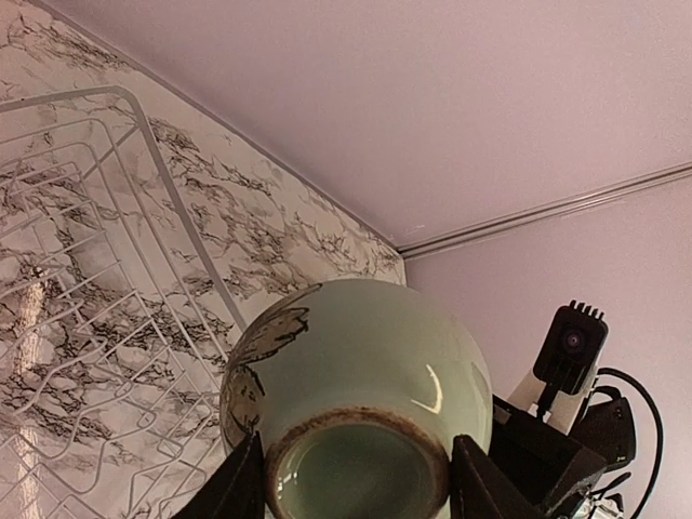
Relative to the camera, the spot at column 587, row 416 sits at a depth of 234 mm.
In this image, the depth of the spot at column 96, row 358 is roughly 254 mm.
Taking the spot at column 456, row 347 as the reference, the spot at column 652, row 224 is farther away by 573 mm.
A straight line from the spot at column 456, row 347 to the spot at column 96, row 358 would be 293 mm long.
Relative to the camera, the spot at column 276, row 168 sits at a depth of 569 mm.
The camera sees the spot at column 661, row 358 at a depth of 612 mm.
